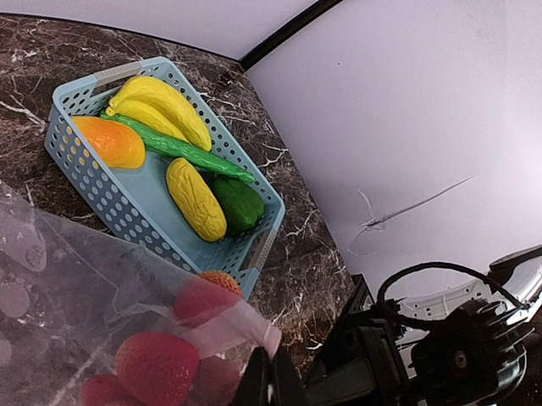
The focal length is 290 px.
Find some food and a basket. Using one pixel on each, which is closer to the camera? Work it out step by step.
Food: pixel (192, 196), depth ≈ 36.8 cm
Basket: pixel (130, 200), depth ≈ 24.3 cm
Depths: 24.3 < 36.8
Closer: basket
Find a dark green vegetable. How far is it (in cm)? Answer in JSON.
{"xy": [172, 147], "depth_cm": 36.7}
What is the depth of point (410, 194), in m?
0.692
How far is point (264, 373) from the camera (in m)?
0.075
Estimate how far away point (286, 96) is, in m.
0.808
